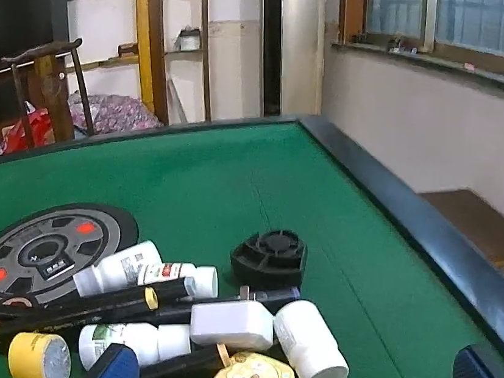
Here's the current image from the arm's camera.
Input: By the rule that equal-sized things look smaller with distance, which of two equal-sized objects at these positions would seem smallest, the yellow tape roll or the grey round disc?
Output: the grey round disc
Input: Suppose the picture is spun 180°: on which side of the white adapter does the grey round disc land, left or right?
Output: right
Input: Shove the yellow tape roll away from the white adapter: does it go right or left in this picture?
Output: left
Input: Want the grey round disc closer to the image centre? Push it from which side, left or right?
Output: left
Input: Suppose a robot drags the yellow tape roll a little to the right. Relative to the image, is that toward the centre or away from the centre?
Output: toward the centre
